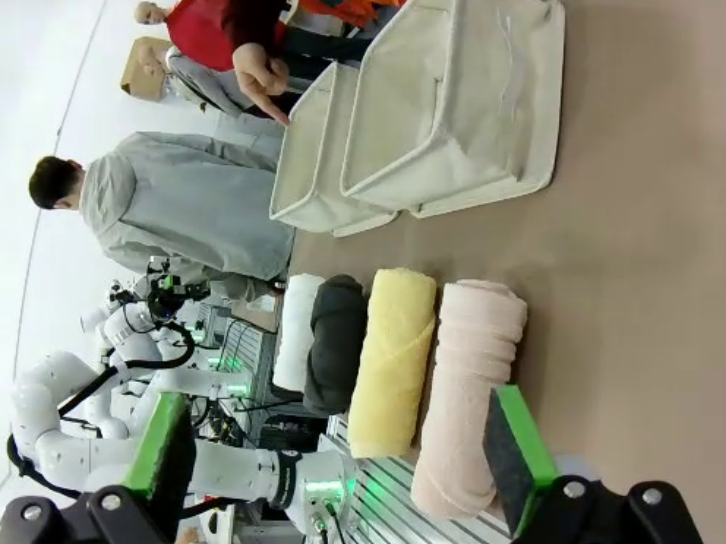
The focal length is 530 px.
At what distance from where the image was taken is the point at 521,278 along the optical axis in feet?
1.648

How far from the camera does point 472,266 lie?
22.91 inches

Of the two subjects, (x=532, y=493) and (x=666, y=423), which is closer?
(x=532, y=493)

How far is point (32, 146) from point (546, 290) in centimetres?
504.7

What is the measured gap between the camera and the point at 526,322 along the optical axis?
481 millimetres

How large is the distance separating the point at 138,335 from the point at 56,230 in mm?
3797

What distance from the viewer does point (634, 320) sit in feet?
1.201

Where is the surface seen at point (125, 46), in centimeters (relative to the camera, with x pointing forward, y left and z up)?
(450.4, 231.4, 220.4)

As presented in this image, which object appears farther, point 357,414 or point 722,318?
point 357,414

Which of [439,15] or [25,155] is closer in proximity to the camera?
[439,15]

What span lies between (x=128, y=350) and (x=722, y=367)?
127.5cm

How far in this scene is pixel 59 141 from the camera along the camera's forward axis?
428.4cm

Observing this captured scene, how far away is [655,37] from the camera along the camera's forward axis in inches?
14.68

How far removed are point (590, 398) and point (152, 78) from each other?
5.148 meters

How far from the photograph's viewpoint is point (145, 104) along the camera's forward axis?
4.640 m

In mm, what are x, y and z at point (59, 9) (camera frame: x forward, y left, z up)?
(4162, 2969, 2573)

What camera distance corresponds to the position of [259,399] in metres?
2.129
